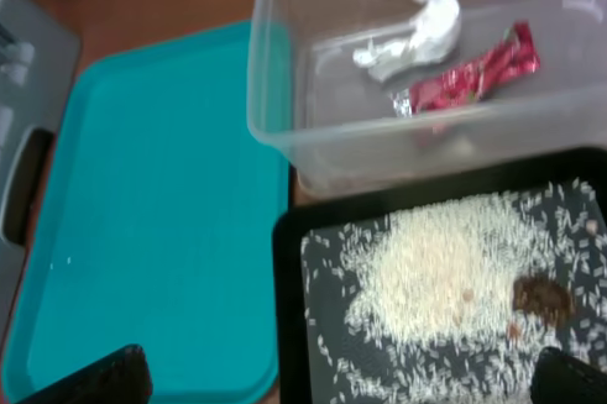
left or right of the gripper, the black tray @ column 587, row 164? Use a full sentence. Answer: The lateral correction needed for the black tray is to the right.
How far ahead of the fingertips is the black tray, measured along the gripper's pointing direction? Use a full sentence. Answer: Measured along the approach axis, the fingertips are short of the black tray by 22.6 cm.
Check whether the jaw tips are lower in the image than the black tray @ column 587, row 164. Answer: Yes.
